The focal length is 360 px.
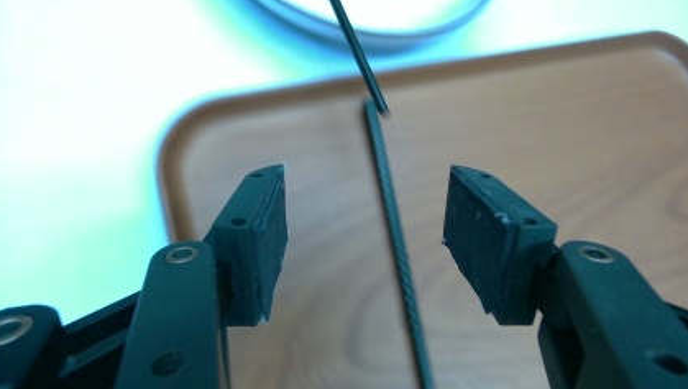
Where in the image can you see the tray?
(587, 137)

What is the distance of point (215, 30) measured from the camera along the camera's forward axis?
192mm

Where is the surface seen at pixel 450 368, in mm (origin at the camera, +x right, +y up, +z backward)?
(45, -73, -149)

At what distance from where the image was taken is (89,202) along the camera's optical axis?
144mm

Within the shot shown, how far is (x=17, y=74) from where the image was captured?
157 mm

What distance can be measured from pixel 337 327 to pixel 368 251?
1.37 inches

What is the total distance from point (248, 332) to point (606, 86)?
27.4 cm

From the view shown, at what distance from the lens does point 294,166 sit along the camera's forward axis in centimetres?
16.7

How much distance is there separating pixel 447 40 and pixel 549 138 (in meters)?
0.088

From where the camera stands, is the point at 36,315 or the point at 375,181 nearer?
the point at 36,315

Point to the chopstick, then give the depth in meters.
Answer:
(396, 243), 0.164 meters

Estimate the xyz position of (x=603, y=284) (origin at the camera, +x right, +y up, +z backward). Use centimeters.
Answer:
(4.6, -1.6, -6.3)

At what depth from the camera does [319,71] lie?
0.196m

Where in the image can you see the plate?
[365,25]

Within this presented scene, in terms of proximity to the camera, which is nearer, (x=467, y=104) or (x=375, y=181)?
(x=375, y=181)

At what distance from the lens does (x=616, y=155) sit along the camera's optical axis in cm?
22.1

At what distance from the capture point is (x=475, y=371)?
15.1cm

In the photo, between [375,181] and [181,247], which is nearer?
[181,247]

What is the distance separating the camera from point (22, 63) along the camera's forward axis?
160 millimetres
